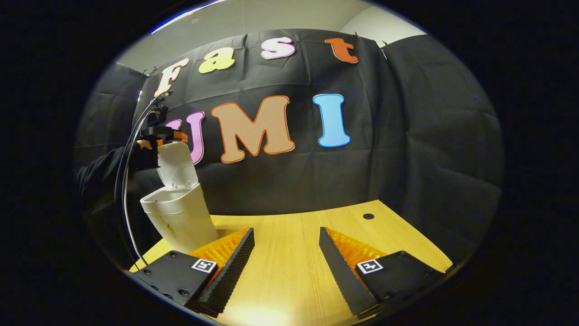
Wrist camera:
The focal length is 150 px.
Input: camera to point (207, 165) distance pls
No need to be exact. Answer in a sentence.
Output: The camera is separated from point (207, 165) by 68 cm.
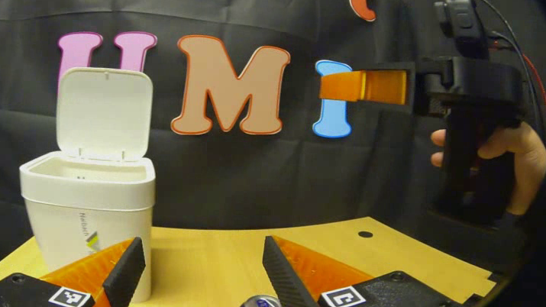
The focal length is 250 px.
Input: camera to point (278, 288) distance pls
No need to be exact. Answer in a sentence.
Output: The camera is separated from point (278, 288) by 11 cm.
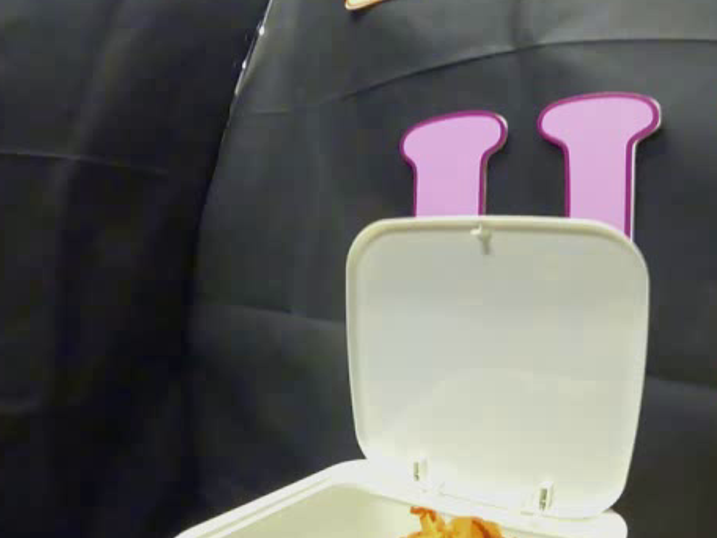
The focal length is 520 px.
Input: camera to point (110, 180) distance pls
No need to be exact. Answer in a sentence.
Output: The camera is separated from point (110, 180) by 77 cm.
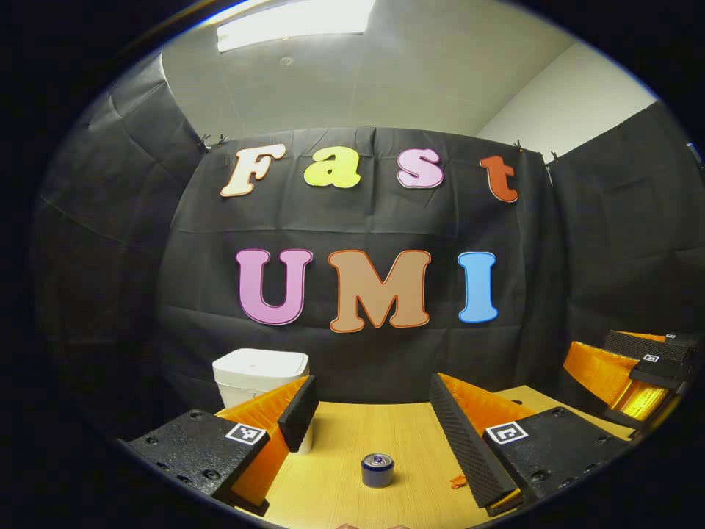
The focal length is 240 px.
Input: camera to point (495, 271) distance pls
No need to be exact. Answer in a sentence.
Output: The camera is separated from point (495, 271) by 70 cm.
